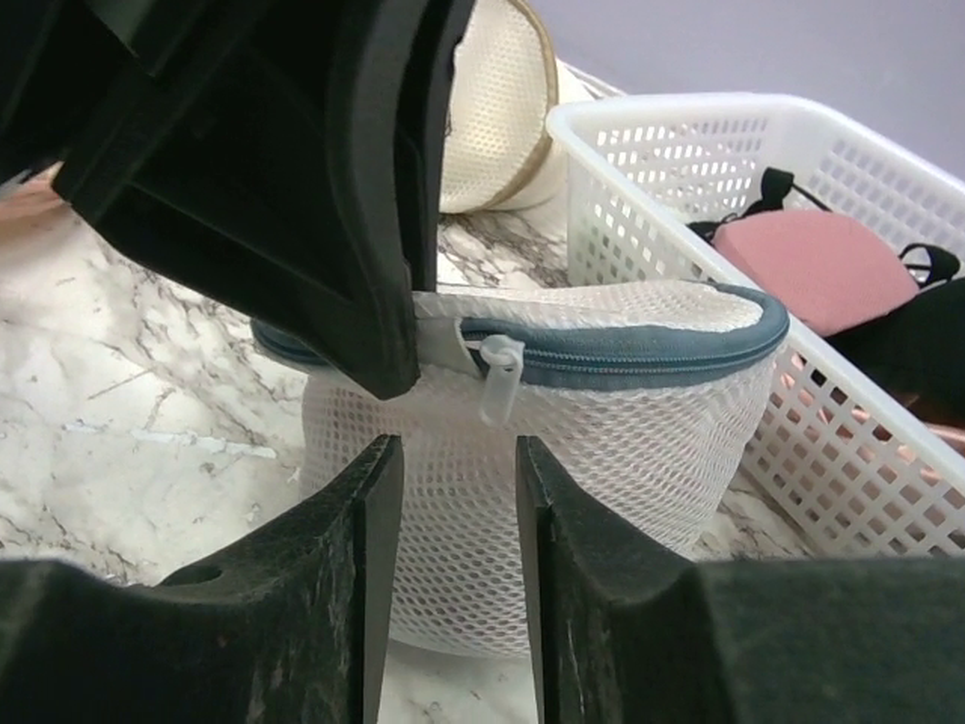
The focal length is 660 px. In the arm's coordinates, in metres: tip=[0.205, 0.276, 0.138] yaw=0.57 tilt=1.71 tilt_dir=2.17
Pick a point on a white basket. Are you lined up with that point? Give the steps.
White basket: pixel (686, 136)
Spot straight below the gripper: (416, 591)
Error right in the image: about 0.155 m
Error up in the image: about 0.319 m
Image right, in the arm's axes = (cos(yaw), sin(yaw)) = (cos(0.57), sin(0.57)) = (0.842, 0.540)
Image up, in the arm's axes = (-sin(yaw), cos(yaw)) = (-0.540, 0.842)
Move = error right * image right + error up * image up = 0.155 * (0.842, 0.540) + 0.319 * (-0.540, 0.842) = (-0.042, 0.352) m
New position = tip + move = (0.205, 0.276) + (-0.042, 0.352) = (0.163, 0.628) m
Length of the move = sqrt((-0.042)^2 + 0.352^2) = 0.354 m
Lined up (within 0.02 m)? 0.354 >= 0.02, so no
